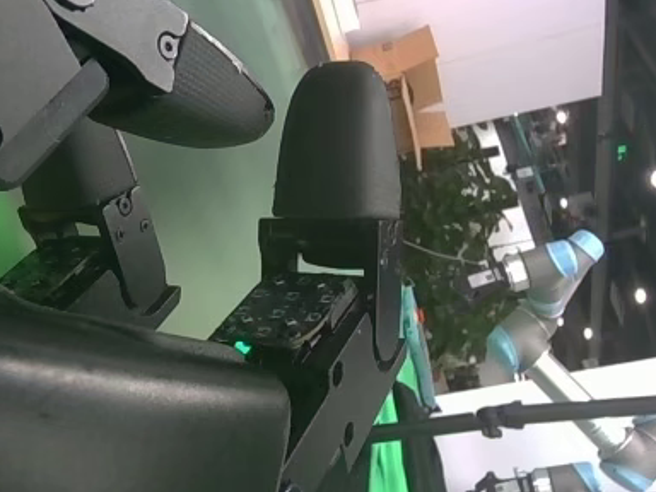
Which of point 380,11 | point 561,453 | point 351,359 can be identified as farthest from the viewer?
point 380,11

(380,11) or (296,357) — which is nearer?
(296,357)

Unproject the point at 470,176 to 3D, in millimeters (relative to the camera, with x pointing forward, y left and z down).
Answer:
(4622, -981, -480)

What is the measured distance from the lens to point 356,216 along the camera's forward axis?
0.397 ft

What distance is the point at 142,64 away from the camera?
0.097m

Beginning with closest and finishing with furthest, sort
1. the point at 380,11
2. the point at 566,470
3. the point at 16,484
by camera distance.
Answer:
the point at 16,484, the point at 566,470, the point at 380,11

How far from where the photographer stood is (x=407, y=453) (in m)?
1.226

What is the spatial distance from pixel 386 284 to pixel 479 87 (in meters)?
2.756

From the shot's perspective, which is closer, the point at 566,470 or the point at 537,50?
the point at 566,470

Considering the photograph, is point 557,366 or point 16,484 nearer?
point 16,484

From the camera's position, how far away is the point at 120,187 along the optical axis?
143 millimetres

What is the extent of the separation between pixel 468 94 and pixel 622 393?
1.348 metres

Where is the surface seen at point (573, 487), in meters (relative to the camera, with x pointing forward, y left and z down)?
(1.449, -0.524, 0.519)

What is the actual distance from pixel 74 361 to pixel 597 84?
306.4 cm

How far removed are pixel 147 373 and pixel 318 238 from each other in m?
0.058

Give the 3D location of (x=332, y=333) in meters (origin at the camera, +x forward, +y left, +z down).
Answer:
(0.111, -0.001, 0.015)

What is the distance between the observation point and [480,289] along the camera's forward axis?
1.382 meters

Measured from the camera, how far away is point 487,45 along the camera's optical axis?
2.592 m

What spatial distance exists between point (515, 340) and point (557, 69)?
1.500 m

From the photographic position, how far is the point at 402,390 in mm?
1307

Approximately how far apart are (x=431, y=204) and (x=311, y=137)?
4.577m

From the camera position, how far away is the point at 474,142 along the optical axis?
4.603 metres

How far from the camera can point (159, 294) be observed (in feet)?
0.500
